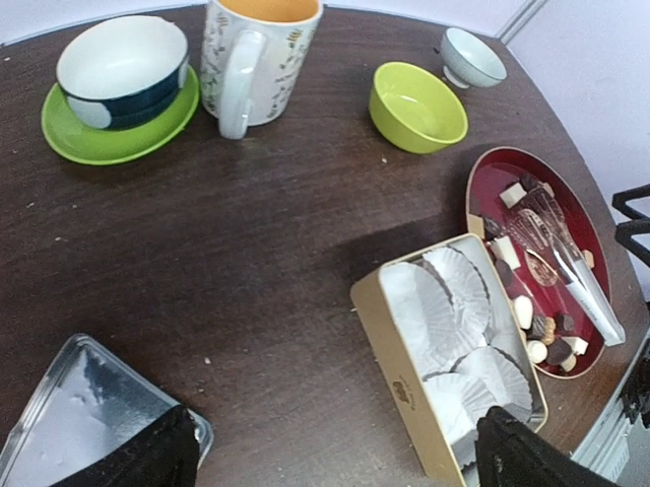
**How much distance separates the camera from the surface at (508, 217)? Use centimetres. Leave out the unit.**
37.2

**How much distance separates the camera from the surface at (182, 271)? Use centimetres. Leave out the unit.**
23.6

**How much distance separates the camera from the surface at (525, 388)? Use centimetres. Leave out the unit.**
26.4

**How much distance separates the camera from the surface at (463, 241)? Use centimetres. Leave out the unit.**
28.2

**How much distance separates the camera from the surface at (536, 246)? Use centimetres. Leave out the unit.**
36.3

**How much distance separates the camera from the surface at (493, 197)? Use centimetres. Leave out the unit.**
37.9

